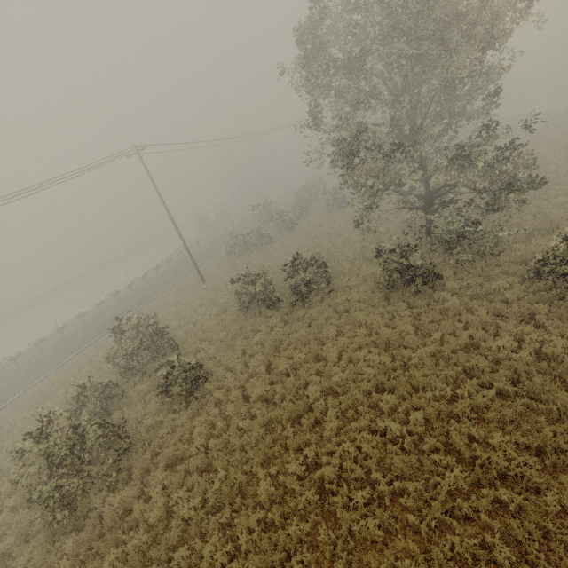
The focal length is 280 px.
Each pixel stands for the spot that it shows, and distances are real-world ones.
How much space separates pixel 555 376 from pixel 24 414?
24.8 m

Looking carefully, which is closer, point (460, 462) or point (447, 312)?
point (460, 462)

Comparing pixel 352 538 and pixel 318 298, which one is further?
pixel 318 298

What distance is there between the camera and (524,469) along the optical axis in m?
6.29

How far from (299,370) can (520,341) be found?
8.13 m

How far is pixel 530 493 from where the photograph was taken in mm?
6387

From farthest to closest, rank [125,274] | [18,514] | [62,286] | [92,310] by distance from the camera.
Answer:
[62,286] > [125,274] > [92,310] > [18,514]

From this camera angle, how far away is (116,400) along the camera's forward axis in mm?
14312

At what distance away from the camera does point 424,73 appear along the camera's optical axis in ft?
40.4

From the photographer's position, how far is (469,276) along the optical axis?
43.9 ft

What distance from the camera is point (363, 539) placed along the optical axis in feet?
22.0

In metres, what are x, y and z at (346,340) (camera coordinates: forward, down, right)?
(12.17, 2.42, 2.68)

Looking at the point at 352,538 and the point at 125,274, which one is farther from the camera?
the point at 125,274

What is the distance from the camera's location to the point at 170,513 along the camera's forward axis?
8.87 metres

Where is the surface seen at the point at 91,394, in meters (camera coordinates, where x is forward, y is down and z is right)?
(13.59, 5.29, -9.19)

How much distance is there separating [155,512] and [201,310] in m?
12.7

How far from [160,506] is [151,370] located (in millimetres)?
8834

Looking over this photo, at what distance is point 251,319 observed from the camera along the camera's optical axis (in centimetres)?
1770

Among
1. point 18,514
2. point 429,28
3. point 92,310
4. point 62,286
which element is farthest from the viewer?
point 62,286

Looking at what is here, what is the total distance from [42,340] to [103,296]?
13.3 metres
